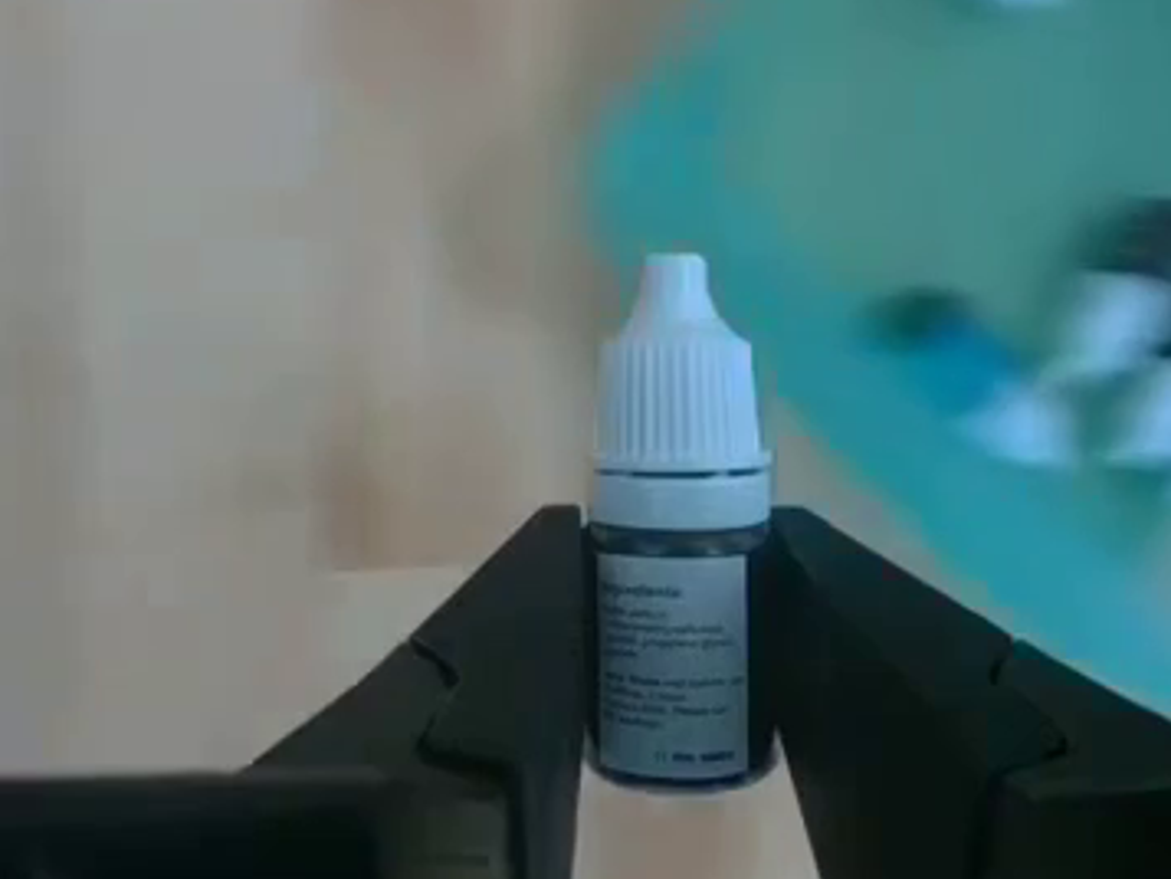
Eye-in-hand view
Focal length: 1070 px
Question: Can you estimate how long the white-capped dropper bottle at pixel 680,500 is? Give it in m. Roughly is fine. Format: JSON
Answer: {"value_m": 0.05}

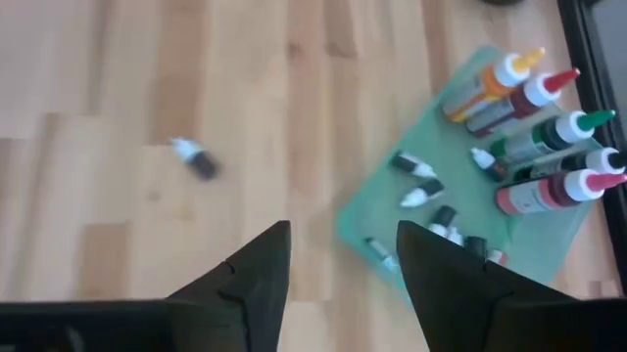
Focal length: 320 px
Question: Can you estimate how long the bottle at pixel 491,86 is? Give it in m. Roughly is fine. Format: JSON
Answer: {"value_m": 0.11}

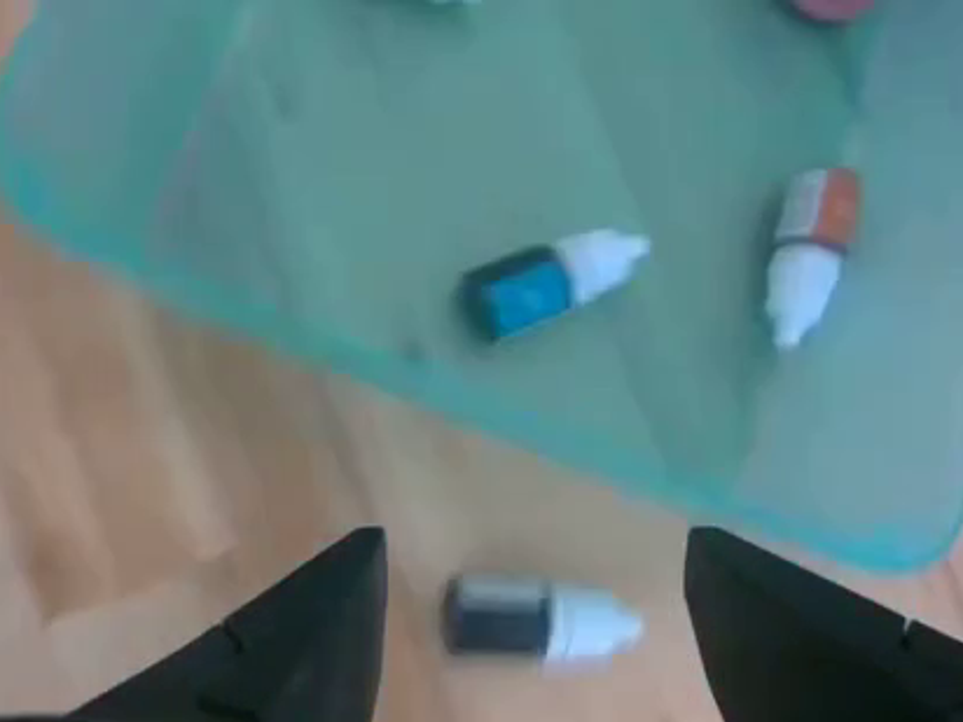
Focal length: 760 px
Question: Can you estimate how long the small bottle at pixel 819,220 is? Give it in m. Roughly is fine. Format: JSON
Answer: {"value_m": 0.05}

